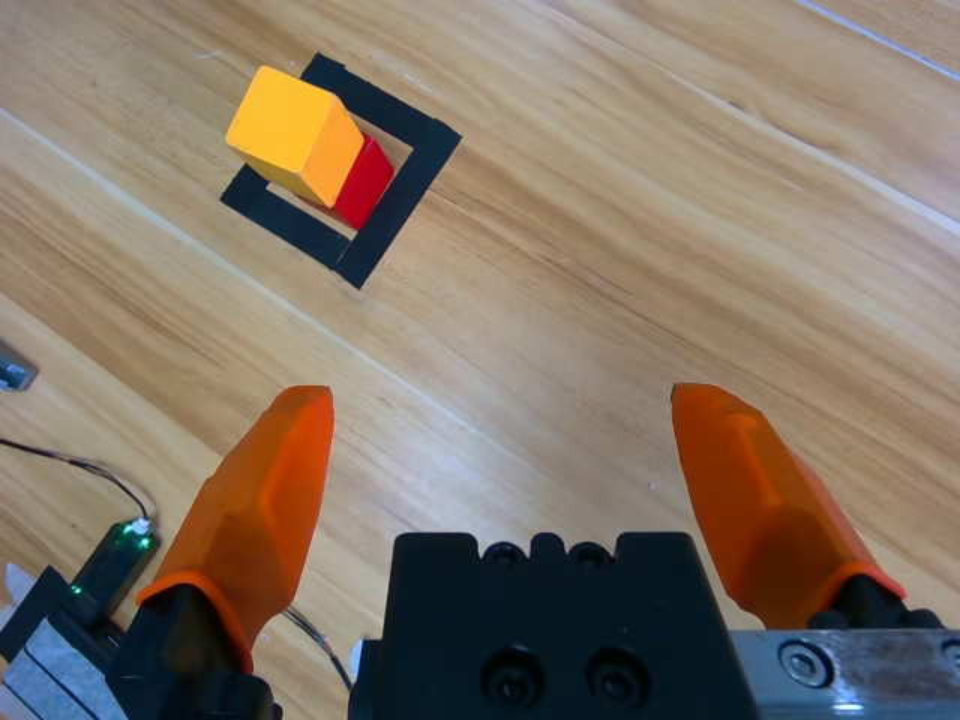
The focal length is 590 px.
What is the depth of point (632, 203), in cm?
31.1
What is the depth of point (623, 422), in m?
0.303
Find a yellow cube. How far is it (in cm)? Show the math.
Location: (294, 134)
Opposite edges: (240, 108), (353, 162)
Apparent size = √((353 − 240)² + (162 − 108)²) = 125 px
Actual size ≈ 5.3 cm
Distance = focal length × actual size / apparent size = 590 × 5.3 / 125 = 25.0 cm
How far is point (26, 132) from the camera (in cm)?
35.8
